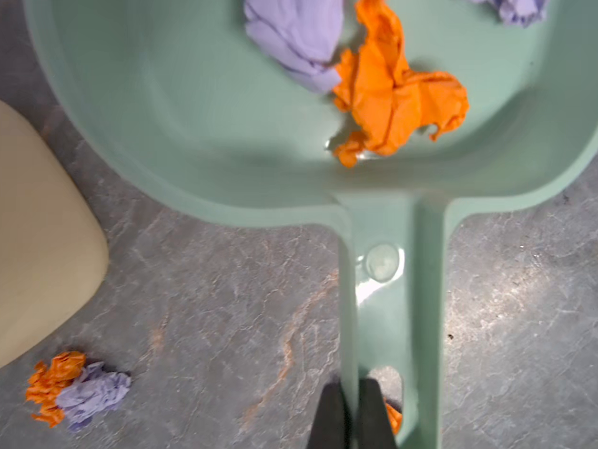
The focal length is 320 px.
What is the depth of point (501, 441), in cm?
27.0
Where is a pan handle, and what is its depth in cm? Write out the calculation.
Position in the image: (396, 234)
Endpoints: (341, 346), (442, 349)
Apparent size = sqrt((442 - 341)**2 + (349 - 346)**2) = 101 px
True size ~ 2.7 cm
Distance = focal length * true size / apparent size = 320 * 2.7 / 101 = 8.6 cm
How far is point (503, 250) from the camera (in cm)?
25.0
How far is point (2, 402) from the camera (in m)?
0.293
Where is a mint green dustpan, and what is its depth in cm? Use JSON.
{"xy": [189, 111], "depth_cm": 9.2}
